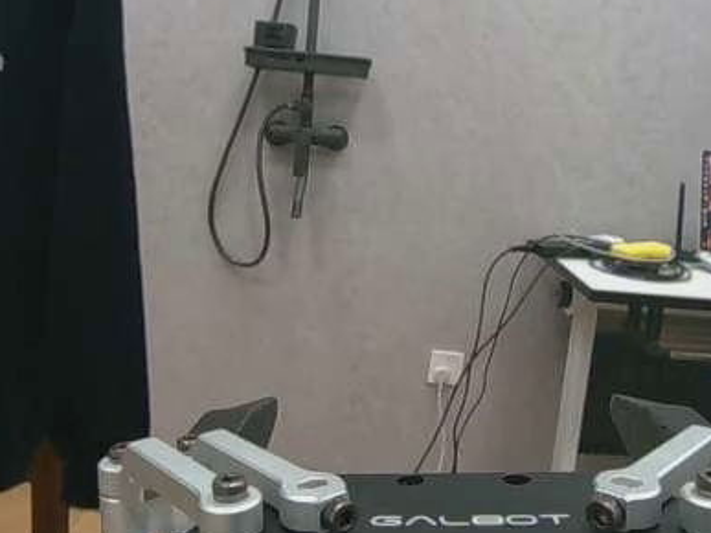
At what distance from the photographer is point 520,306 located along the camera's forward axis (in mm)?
1793

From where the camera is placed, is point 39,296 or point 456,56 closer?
point 39,296

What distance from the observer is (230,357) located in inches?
73.26

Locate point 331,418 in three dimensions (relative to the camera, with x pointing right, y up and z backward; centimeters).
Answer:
(-5.8, -38.9, -188.7)

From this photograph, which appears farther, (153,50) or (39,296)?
(153,50)

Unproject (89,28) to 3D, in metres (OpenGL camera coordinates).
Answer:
(-0.229, 0.206, -0.636)

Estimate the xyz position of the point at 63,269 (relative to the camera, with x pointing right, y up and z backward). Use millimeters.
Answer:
(-256, -2, -656)

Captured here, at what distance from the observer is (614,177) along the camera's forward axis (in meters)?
1.743

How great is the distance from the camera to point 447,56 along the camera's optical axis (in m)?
1.695

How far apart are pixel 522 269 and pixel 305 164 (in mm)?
595

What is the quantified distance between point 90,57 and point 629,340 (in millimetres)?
1331

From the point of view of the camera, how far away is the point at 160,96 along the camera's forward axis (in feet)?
5.692

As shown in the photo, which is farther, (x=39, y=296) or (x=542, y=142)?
(x=542, y=142)

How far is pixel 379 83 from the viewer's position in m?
1.714

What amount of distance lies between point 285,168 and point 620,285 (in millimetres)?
845

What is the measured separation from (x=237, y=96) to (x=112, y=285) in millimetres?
1151

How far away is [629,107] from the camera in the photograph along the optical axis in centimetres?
170.7

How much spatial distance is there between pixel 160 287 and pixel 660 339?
116.6cm

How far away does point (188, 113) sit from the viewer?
174.1cm

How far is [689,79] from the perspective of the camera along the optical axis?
1689 millimetres

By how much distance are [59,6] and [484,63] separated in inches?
46.99
